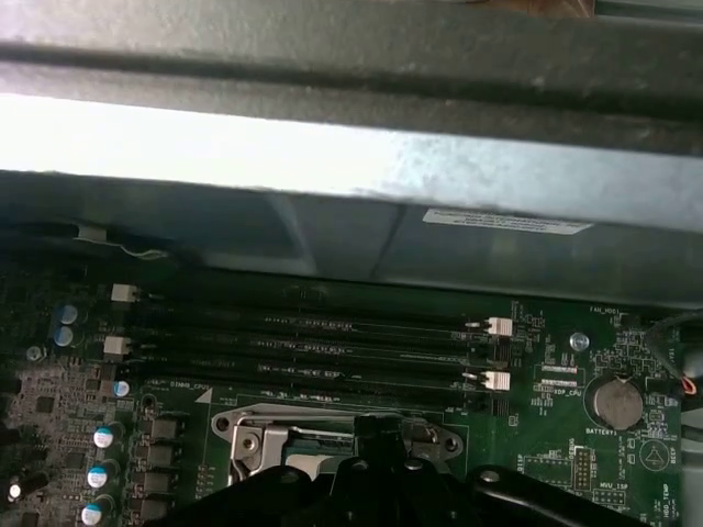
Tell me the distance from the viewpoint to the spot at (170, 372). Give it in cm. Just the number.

18.0

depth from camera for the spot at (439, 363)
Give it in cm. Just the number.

18.0

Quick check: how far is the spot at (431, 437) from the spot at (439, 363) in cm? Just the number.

2.9

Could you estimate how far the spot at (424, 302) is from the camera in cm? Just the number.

18.5

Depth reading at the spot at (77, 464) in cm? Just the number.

17.5

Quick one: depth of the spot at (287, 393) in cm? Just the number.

17.9

